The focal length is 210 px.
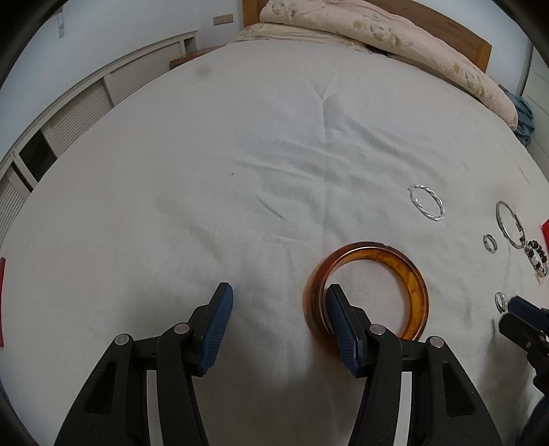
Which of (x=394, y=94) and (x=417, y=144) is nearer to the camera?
(x=417, y=144)

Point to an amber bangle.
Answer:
(370, 288)

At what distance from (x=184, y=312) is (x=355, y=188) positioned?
6.04 inches

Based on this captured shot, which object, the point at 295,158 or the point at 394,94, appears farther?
the point at 394,94

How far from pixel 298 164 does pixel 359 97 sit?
21.8 centimetres

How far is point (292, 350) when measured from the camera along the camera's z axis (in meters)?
0.10

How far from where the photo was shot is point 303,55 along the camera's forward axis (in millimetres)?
483

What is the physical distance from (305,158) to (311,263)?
0.10 metres

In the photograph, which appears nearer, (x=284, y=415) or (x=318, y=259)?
(x=284, y=415)

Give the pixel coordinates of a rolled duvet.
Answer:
(377,37)

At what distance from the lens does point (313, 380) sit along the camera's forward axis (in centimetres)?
9.1

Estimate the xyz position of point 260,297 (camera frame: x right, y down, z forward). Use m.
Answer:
(-0.011, 0.036, 0.117)

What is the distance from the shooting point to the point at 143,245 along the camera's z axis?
0.444ft

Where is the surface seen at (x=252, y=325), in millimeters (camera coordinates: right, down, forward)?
(-15, 51, 109)

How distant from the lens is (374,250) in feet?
0.42

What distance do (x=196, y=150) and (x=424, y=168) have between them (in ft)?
0.80

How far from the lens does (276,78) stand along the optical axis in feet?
1.05

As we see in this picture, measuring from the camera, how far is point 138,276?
0.402ft

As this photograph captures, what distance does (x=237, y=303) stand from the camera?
115 mm
